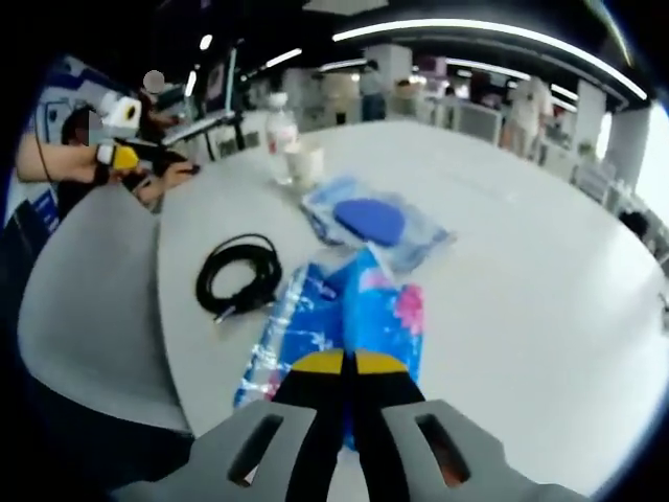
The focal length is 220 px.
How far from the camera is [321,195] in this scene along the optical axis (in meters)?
0.33

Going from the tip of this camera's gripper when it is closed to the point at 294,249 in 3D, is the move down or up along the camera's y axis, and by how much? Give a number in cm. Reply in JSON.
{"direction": "up", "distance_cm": 5.8}

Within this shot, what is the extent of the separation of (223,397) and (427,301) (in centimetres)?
20.2

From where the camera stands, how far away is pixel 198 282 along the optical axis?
0.21 meters

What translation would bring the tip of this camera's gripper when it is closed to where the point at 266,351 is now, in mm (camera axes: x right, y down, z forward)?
(-69, 17, 13)

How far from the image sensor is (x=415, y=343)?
0.439 feet

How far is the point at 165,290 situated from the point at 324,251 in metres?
0.21

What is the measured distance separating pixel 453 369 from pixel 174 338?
264 millimetres

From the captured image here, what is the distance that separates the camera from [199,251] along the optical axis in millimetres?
265

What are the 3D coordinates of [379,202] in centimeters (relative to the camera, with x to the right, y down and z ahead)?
(4.8, -7.0, 30.9)

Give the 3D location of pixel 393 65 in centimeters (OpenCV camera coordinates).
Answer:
(101.4, -397.7, 343.4)

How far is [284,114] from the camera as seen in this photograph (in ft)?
1.08

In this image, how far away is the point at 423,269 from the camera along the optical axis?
23.2 centimetres

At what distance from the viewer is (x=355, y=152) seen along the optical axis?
556 mm

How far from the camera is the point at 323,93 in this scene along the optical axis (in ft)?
13.32

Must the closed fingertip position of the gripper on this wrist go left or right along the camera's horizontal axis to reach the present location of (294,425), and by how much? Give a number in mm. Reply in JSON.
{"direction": "left", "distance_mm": 27}

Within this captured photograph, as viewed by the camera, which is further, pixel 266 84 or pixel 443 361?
pixel 266 84

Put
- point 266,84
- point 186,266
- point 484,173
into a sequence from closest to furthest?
1. point 186,266
2. point 484,173
3. point 266,84

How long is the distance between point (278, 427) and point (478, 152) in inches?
33.89

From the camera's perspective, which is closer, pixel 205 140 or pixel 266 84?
pixel 205 140

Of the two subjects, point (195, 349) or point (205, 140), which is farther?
point (205, 140)

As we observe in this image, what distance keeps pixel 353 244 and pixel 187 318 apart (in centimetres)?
20.5

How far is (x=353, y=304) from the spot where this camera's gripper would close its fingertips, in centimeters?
2.4

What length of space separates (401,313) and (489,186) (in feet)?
1.42

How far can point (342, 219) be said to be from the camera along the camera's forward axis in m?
0.29

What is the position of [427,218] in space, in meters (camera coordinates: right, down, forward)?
(0.106, -0.044, 0.277)

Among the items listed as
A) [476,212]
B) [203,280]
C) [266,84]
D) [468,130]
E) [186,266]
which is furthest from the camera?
[266,84]
